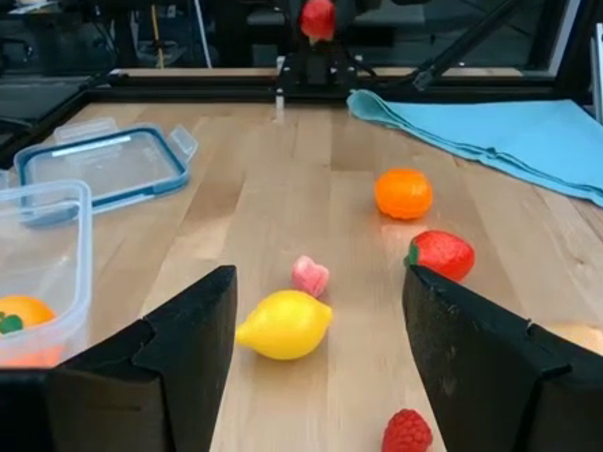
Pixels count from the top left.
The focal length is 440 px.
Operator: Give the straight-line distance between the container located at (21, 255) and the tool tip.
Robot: 36.6 cm, roughly.
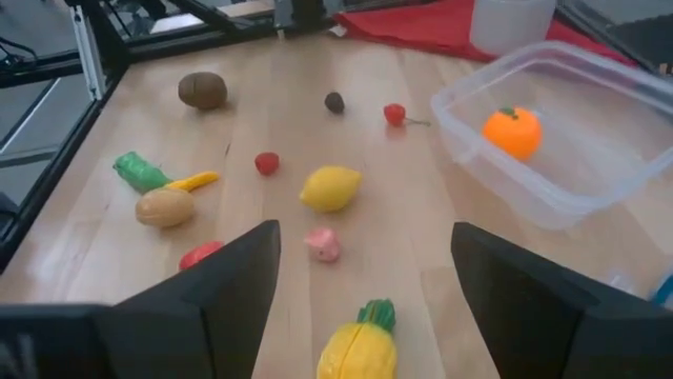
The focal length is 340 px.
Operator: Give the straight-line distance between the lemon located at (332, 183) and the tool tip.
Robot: 20.9 cm, roughly.
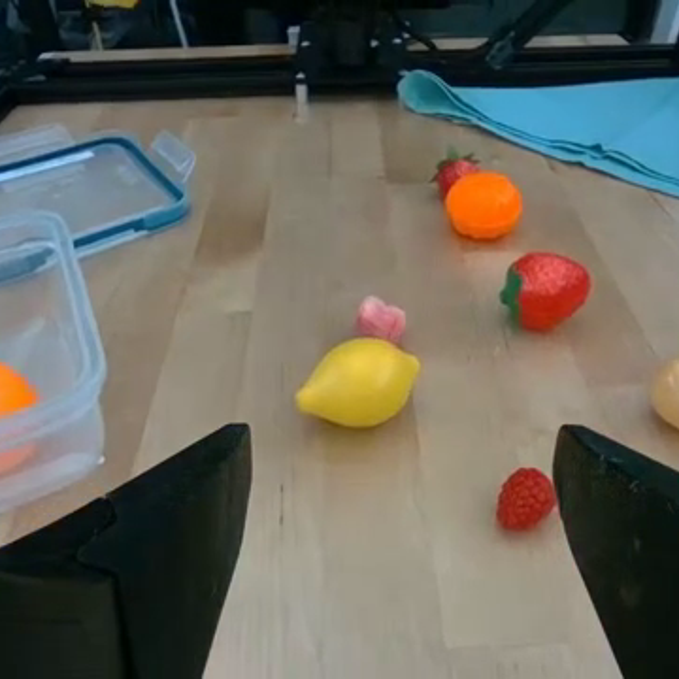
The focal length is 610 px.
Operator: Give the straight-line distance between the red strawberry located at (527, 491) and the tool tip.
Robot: 17.2 cm, roughly.
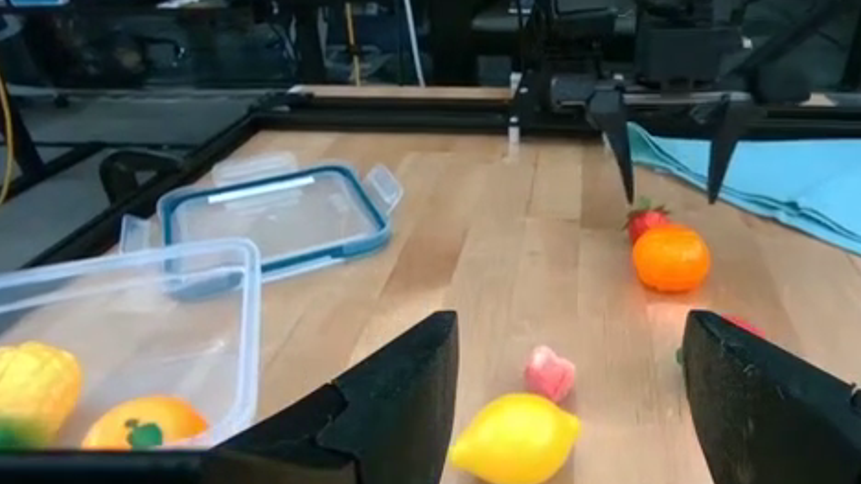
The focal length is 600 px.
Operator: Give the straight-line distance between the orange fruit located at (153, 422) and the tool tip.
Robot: 23.8 cm, roughly.
